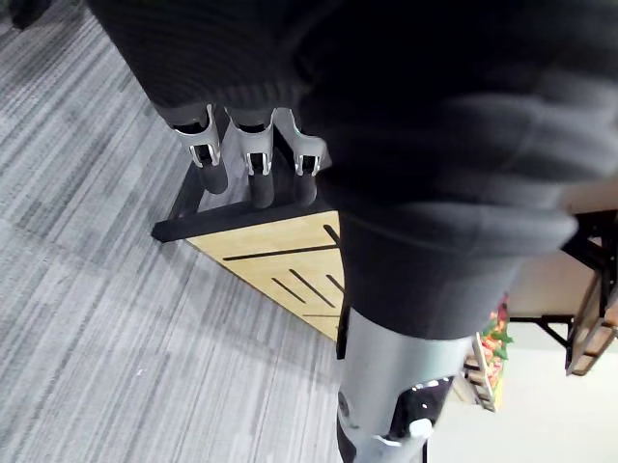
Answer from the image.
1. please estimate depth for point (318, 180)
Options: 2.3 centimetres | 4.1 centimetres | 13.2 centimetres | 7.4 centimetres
7.4 centimetres
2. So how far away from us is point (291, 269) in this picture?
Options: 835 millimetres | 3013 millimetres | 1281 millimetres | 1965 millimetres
835 millimetres
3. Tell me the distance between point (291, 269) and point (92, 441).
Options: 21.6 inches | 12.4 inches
21.6 inches
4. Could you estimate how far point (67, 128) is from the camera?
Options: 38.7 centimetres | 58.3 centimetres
58.3 centimetres
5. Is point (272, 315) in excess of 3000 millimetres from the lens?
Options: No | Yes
No
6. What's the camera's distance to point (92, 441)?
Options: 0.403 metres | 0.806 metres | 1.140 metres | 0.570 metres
0.570 metres
